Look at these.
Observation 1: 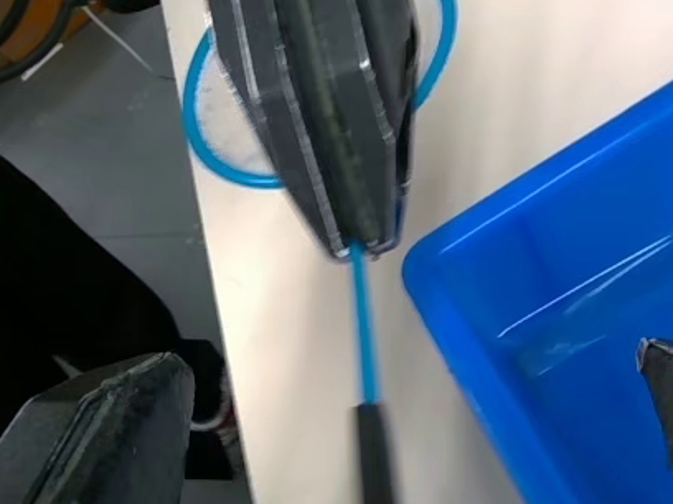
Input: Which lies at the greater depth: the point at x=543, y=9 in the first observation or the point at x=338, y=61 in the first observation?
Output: The point at x=543, y=9 in the first observation
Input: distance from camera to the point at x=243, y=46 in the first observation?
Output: About 0.108m
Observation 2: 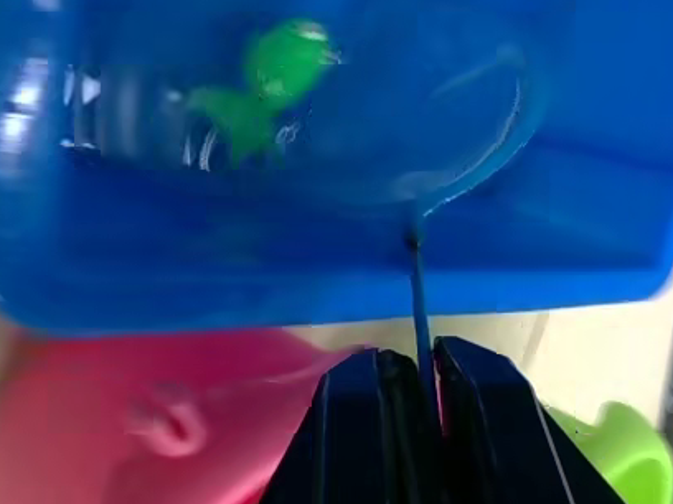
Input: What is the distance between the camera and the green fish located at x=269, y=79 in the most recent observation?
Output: About 0.161m
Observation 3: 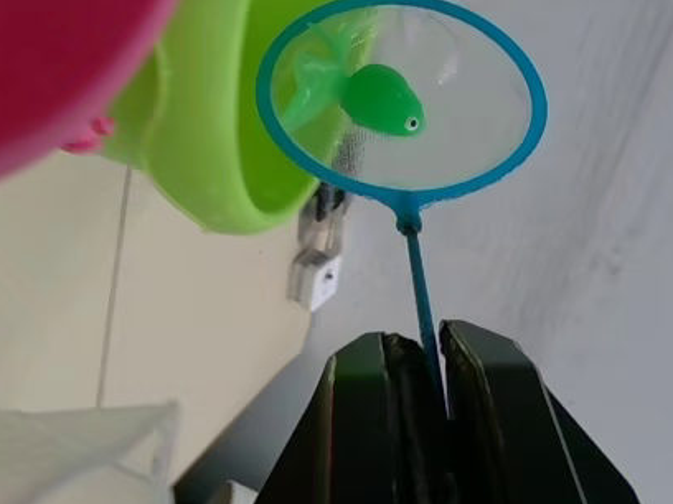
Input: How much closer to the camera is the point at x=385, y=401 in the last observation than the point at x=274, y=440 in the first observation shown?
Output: 0.203m
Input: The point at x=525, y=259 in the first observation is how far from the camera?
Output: About 0.200m
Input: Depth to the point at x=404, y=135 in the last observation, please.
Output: About 0.172m
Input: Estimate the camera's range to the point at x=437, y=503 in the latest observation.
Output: About 0.064m
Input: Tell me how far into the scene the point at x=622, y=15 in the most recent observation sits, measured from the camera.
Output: About 0.542m
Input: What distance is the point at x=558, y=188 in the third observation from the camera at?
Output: About 0.606m
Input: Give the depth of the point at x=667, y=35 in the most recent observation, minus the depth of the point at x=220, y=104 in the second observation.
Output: 0.376m
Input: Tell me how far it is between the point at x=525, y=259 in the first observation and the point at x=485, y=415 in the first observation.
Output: About 0.062m
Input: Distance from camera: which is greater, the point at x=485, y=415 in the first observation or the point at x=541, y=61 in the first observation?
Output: The point at x=541, y=61 in the first observation
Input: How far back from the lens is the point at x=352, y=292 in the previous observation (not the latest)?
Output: About 0.124m
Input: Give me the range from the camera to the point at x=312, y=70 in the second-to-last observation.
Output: About 0.165m
